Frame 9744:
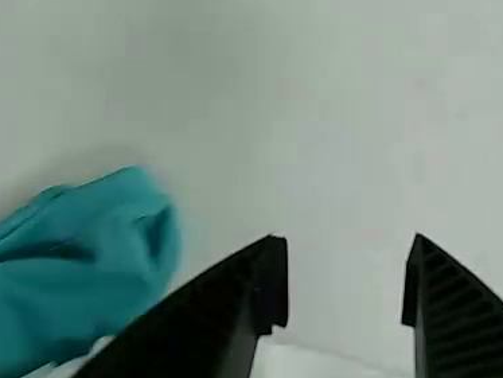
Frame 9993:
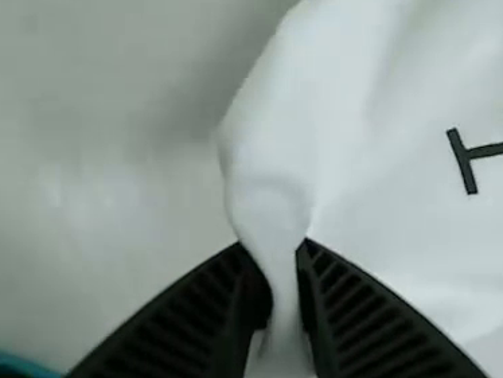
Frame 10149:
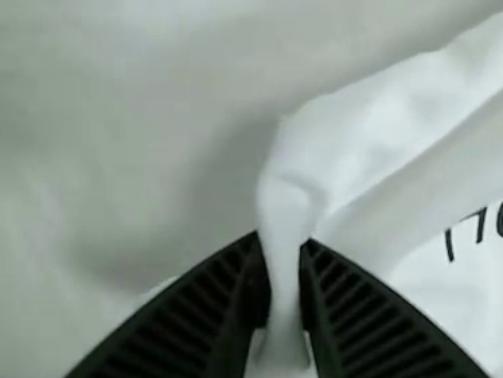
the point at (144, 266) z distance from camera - 16.3 centimeters
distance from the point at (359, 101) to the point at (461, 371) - 6.2 centimeters
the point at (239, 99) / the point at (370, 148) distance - 3.1 centimeters
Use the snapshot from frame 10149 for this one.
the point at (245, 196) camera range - 15.0 centimeters
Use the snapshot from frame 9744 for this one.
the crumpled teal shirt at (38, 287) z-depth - 26.6 centimeters
